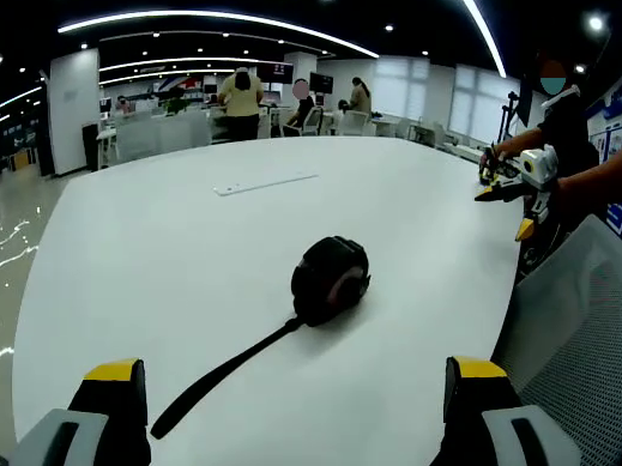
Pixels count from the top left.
Is pixel (422,188) or pixel (192,203) the nearer one? Answer: Weighing pixel (422,188) against pixel (192,203) for camera distance, the nearer is pixel (192,203).
If I'm looking through this camera, how far away is pixel (344,76)? Answer: From the lens, pixel (344,76) is about 6342 millimeters away.
In three-dimensional space, how far apart are pixel (344,76) and pixel (192,203)? Answer: The distance from pixel (344,76) to pixel (192,203) is 7468 millimeters.
From the viewpoint of this shot, is pixel (300,70) under 10000 millimeters away? (yes/no) Answer: yes
Need the closer of pixel (505,243) and pixel (189,248) to the camera. Answer: From the camera's viewpoint, the closer of pixel (505,243) and pixel (189,248) is pixel (189,248).
For this image, determine the depth of pixel (458,205). Answer: The camera is separated from pixel (458,205) by 662 millimeters.
I want to know how far pixel (505,243) is from pixel (422,188). Answer: The distance separating pixel (505,243) and pixel (422,188) is roughly 332 millimeters.
